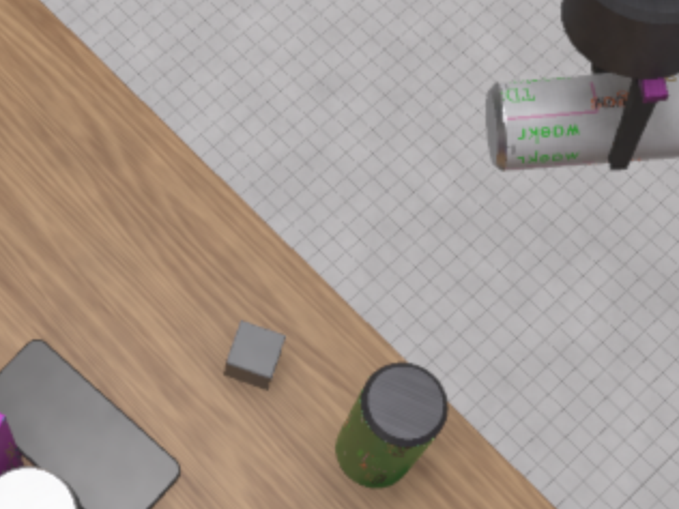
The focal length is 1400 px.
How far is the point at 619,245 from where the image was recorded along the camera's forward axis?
1.913 metres

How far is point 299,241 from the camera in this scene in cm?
185.9

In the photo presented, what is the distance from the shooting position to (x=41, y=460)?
0.953 metres

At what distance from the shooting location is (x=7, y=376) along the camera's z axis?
97.0 centimetres

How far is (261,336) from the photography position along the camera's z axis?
979mm

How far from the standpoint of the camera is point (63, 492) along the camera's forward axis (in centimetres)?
81.6
